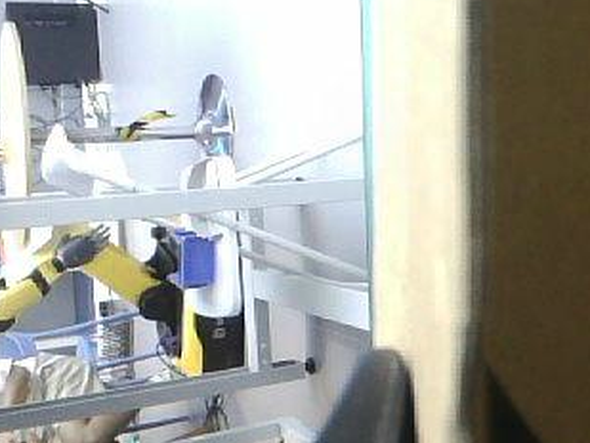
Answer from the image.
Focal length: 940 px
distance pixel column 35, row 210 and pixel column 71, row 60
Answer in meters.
3.11
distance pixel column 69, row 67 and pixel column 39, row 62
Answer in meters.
0.12
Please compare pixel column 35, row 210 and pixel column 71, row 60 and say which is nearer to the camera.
pixel column 35, row 210
